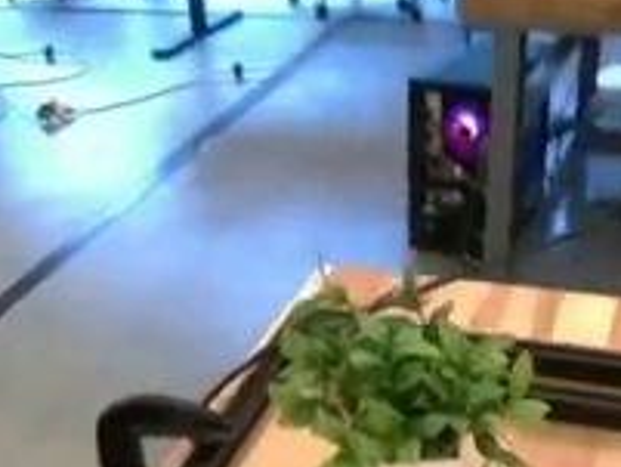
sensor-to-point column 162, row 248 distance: 3.00 m
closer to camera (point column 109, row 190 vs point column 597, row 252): Point column 597, row 252
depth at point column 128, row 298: 2.73 m
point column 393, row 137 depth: 3.73 m
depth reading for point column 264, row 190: 3.35 m
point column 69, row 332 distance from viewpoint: 2.58 m
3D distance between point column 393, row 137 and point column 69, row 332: 1.59 m
